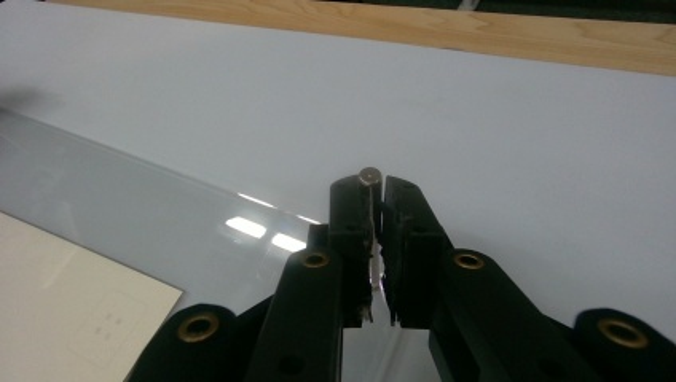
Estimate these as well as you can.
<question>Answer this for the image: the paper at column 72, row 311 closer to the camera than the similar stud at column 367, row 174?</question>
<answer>No.</answer>
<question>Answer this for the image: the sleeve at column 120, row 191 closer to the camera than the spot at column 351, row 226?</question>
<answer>No.</answer>
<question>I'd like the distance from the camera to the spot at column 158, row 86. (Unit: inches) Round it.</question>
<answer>Around 10 inches.</answer>
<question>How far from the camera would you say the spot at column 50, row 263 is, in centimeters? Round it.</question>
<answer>The spot at column 50, row 263 sits about 17 centimeters away.</answer>
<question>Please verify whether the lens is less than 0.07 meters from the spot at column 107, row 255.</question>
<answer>No.</answer>
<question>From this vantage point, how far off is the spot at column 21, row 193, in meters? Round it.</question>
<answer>It's about 0.21 meters away.</answer>
